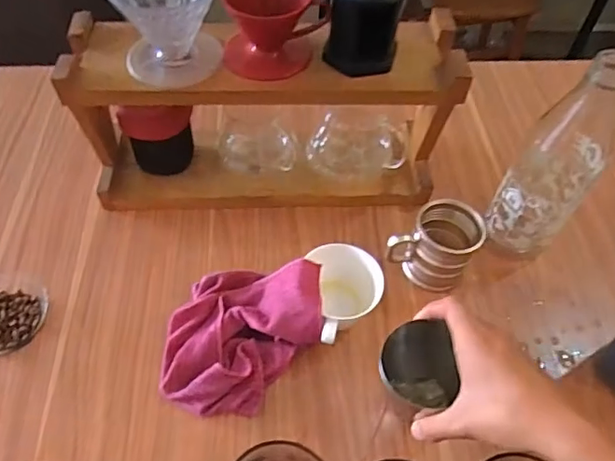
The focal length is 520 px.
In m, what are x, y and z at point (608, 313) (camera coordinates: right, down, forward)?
(0.341, 0.094, 0.619)

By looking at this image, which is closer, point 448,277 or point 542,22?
point 448,277

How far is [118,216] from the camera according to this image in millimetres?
676

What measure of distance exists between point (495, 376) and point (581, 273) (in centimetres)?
32.4

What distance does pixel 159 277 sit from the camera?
24.91 inches

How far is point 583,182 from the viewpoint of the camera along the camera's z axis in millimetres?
614

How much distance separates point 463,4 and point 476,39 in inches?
18.63

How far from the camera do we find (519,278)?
0.653 metres

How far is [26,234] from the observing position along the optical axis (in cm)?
65.9

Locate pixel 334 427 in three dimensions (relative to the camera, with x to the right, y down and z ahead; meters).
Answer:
(0.027, 0.202, 0.538)

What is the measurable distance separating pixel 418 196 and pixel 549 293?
193 mm

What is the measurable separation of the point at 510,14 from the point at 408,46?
66.12 inches

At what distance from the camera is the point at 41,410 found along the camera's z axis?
1.750 feet

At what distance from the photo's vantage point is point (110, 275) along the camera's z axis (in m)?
0.630

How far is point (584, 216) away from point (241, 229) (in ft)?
1.482

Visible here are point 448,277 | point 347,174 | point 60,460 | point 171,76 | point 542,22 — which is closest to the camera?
point 60,460

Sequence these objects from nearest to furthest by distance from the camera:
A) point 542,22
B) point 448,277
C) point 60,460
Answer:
point 60,460 → point 448,277 → point 542,22

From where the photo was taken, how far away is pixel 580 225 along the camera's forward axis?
27.64 inches

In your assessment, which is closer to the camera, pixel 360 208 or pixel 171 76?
pixel 171 76

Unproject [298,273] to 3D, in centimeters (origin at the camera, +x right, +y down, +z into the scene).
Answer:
(-1.1, 4.7, 56.7)

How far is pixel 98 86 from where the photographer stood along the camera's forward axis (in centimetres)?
52.8

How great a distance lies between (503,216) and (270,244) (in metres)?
0.283

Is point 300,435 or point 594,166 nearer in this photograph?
point 300,435
